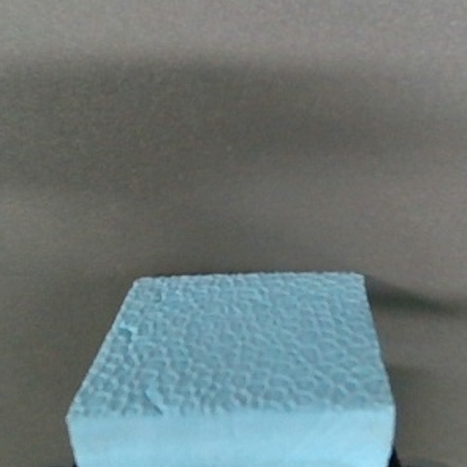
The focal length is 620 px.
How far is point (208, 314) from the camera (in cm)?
13.0
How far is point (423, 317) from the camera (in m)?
0.152
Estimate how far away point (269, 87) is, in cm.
13.7
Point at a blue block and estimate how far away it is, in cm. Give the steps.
Location: (230, 418)
Opposite edges: (70, 435), (393, 435)
Size in the image = 393 - 70 = 323 px
Physical size ~ 5.4 cm
Distance from the camera = focal length * physical size / size in the image = 620 * 5.4 / 323 = 10.4 cm
